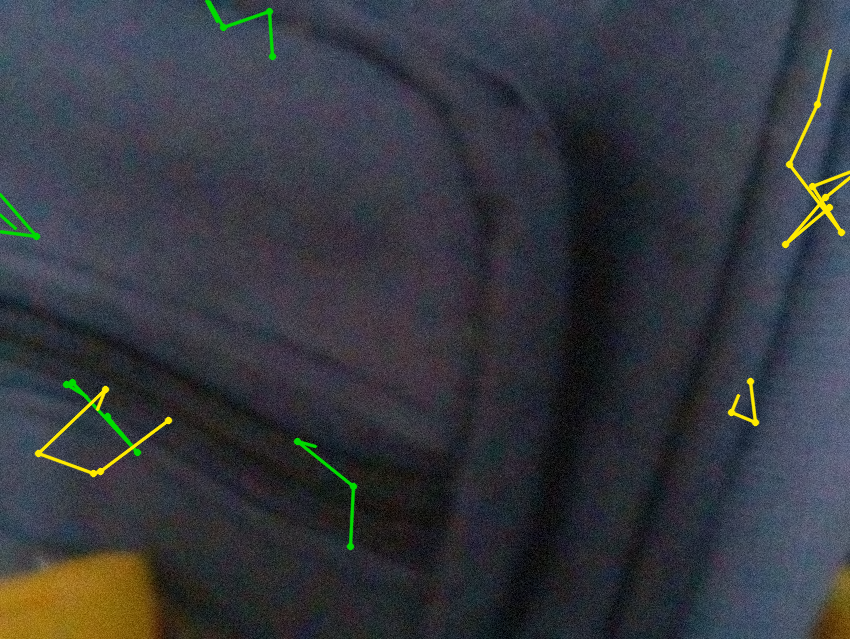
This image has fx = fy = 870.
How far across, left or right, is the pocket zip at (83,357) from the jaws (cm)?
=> left: 4.1
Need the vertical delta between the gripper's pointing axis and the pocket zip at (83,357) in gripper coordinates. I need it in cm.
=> up: 2.4
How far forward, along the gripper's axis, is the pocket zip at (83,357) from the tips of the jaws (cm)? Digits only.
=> 1.1
